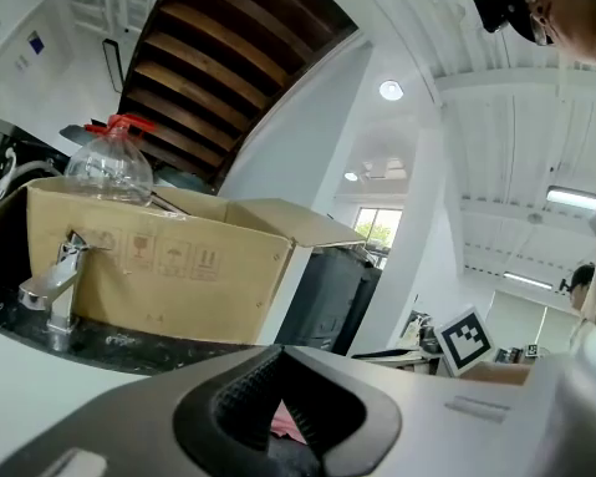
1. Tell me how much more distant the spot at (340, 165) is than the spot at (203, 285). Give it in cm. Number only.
52.3
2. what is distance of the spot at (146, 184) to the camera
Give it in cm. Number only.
41.4
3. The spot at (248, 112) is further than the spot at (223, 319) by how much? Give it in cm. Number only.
115.8
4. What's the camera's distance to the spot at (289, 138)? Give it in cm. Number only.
123.4
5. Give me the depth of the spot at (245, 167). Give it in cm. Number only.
172.9
